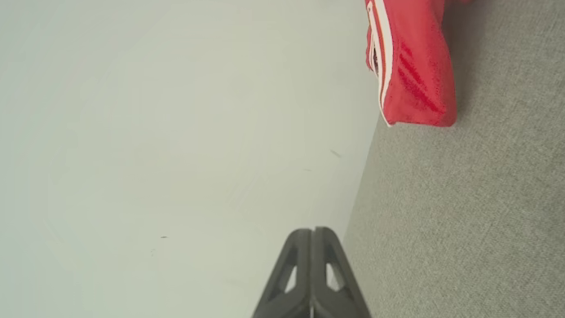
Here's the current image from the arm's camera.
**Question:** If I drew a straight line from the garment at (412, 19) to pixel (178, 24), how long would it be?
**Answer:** About 39.1cm, straight-line.

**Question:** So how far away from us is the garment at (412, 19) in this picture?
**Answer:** 23.9cm from the camera.

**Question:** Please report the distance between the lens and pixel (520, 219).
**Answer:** About 17.3cm.

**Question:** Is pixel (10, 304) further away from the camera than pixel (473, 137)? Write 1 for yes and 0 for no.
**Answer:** 1

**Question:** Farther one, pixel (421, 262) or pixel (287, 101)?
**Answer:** Pixel (287, 101) is further.

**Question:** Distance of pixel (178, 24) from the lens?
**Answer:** About 55.9cm from the camera.

